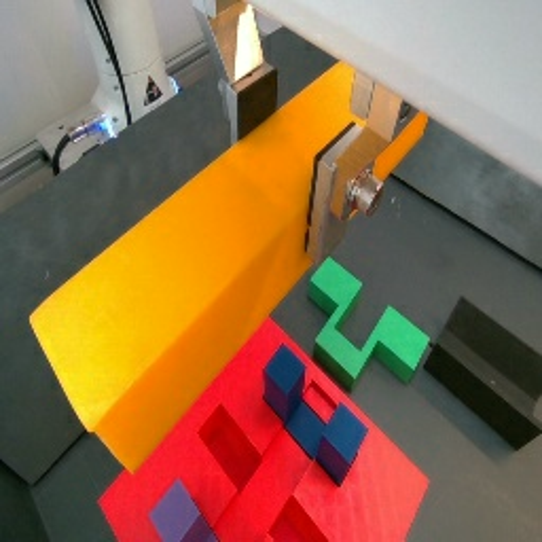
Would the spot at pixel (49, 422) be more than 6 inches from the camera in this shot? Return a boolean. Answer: true
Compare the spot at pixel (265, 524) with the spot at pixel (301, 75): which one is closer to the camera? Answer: the spot at pixel (265, 524)
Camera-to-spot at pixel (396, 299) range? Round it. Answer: 19 inches
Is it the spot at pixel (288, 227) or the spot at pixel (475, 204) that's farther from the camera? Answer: the spot at pixel (475, 204)
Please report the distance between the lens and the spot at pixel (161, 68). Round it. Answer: 22 inches
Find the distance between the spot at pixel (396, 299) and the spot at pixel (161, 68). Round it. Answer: 19 inches
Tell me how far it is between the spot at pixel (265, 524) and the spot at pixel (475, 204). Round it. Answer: 20 inches
